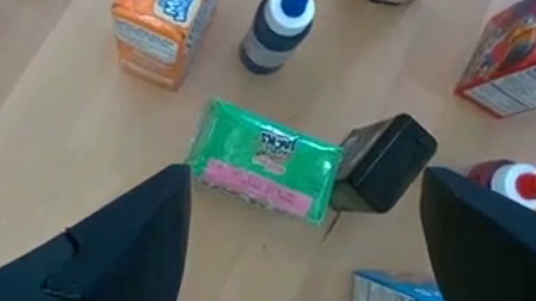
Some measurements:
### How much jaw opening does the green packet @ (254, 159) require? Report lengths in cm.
~3.8 centimeters

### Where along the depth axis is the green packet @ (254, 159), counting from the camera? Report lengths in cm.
~26.4 centimeters

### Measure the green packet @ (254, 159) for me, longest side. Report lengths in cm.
~7.1 centimeters

